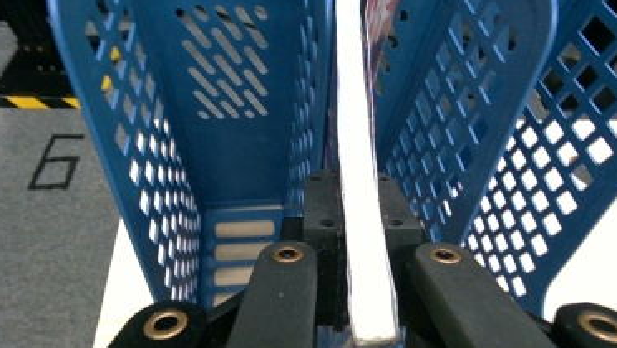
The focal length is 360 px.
[INFO] farther one between the surface at 24,337 and the white page block at 362,232: The surface at 24,337
[INFO] spatial distance the white page block at 362,232 to the surface at 24,337: 1.082 m
[INFO] the surface at 334,300 camera depth: 0.082 m
